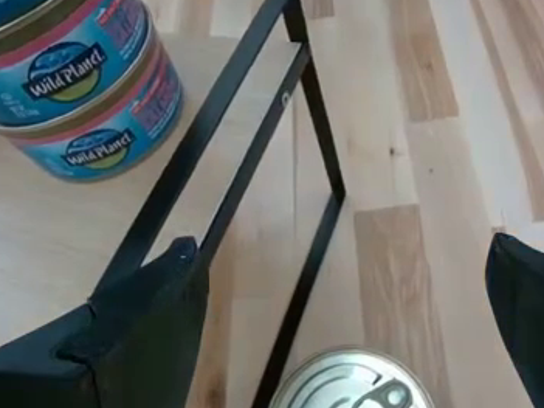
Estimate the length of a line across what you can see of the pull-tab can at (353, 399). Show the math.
Real size ≈ 7.9 cm
Opposite edges: (273, 399), (430, 399)
Apparent size = 430 − 273 = 157 px
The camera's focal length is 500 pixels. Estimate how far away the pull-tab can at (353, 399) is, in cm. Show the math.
Distance from the camera = focal length × real size ÷ apparent size = 500 × 7.9 ÷ 157 = 25.2 cm
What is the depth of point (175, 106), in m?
0.235
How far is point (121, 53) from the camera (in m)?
0.195
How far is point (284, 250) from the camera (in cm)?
35.4
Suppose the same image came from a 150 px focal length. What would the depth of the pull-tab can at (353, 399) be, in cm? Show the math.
Distance from the camera = focal length × real size ÷ apparent size = 150 × 7.9 ÷ 157 = 7.5 cm
